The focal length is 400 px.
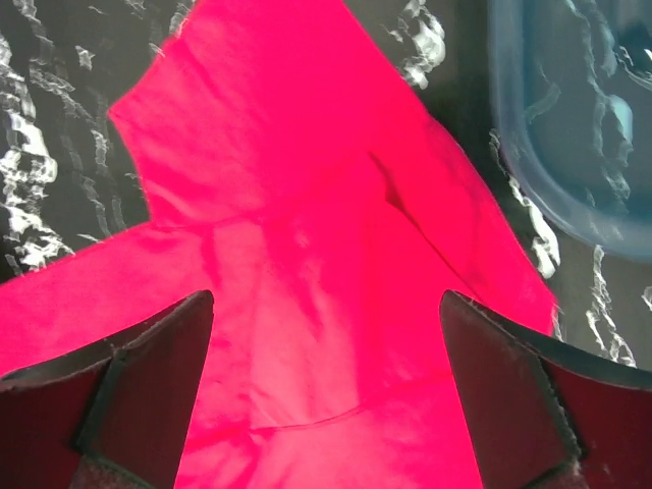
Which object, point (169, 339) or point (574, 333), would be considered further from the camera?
point (574, 333)

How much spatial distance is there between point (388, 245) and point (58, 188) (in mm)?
278

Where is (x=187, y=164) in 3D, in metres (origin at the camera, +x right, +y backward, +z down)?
(-0.107, -0.299, -0.064)

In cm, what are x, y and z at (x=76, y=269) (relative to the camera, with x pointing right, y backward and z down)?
(-21.3, -33.3, 1.7)

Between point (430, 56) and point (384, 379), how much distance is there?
22.2cm

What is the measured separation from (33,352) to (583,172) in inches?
18.08

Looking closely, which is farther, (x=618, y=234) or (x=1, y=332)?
(x=1, y=332)

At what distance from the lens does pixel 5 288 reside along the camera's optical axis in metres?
0.351

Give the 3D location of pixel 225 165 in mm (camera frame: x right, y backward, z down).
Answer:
(-77, -293, -61)

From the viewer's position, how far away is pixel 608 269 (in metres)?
0.251

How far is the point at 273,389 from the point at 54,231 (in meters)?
0.229

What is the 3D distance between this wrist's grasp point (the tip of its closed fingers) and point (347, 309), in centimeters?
13.8

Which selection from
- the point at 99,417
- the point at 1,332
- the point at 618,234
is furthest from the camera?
the point at 1,332

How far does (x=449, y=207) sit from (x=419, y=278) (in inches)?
2.02

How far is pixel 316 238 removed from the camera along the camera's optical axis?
0.927ft

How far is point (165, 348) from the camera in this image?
107 mm

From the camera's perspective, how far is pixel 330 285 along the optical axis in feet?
0.933

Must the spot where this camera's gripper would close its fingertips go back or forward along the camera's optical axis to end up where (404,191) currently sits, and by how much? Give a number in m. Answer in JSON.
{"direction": "forward", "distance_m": 0.119}

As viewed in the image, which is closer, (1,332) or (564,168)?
(564,168)

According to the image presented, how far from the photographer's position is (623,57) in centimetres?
23.6

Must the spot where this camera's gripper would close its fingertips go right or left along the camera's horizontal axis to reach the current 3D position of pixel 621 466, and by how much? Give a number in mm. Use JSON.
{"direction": "right", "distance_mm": 47}

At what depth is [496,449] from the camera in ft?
0.334

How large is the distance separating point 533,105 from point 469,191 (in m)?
0.065

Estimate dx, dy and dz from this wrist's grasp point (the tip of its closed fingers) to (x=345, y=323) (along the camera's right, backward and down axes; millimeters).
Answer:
(13, -137, 34)

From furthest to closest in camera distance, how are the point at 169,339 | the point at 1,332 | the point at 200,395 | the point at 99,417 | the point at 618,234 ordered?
1. the point at 1,332
2. the point at 200,395
3. the point at 618,234
4. the point at 169,339
5. the point at 99,417

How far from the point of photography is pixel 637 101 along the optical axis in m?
0.236

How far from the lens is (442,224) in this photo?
263 mm
